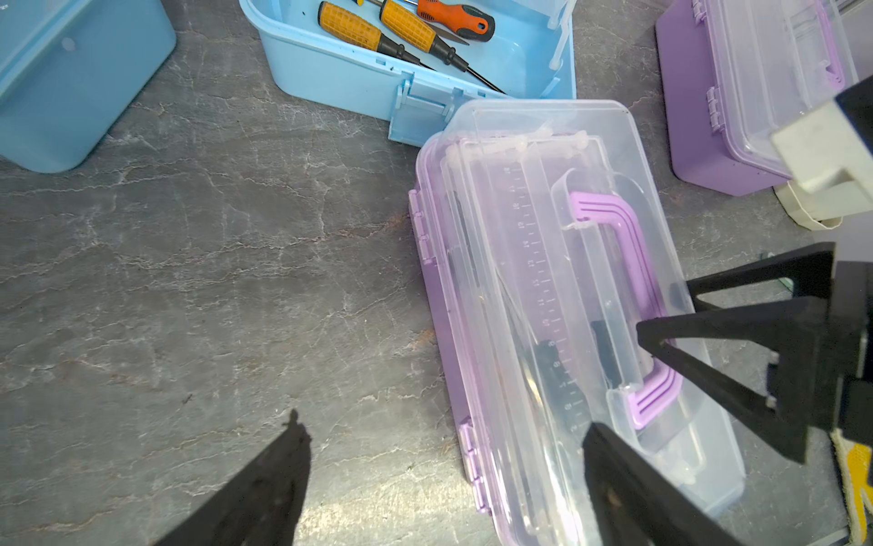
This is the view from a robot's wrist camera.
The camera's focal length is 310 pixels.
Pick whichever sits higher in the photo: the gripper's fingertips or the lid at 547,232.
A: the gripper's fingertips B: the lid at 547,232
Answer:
B
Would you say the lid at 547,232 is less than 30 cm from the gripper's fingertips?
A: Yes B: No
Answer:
A
